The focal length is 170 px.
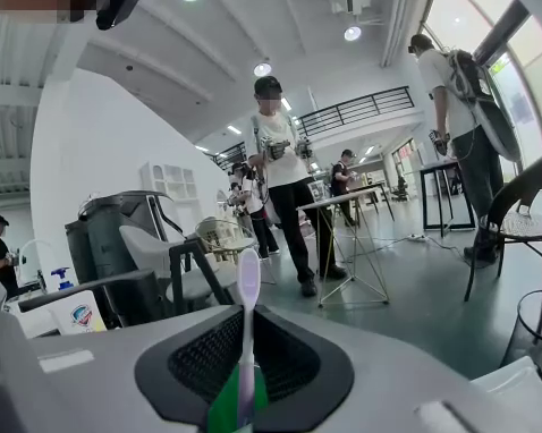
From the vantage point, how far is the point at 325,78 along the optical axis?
16.967 ft

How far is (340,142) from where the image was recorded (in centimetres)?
512.6

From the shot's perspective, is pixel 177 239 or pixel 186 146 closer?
pixel 177 239

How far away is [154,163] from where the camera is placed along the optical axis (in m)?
2.333

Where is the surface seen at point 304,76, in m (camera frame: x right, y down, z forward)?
(1.288, -4.958, 5.201)

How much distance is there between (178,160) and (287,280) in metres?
3.081

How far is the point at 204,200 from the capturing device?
3.462 meters

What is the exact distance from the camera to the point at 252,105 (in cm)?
599.7

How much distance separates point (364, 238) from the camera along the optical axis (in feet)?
7.197

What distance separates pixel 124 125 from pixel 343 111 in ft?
19.430

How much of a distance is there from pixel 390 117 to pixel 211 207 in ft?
18.813

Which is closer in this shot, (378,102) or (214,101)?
(378,102)

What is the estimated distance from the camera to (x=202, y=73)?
178.58 inches

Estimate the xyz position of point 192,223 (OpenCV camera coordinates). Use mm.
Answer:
(-1432, 127, 2923)

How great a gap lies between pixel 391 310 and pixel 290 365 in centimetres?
106.8

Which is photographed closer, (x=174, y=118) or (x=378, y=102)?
(x=378, y=102)

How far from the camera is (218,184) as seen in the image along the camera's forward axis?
4.200m

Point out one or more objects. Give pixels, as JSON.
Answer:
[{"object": "slim pale toothbrush", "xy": [246, 313]}]
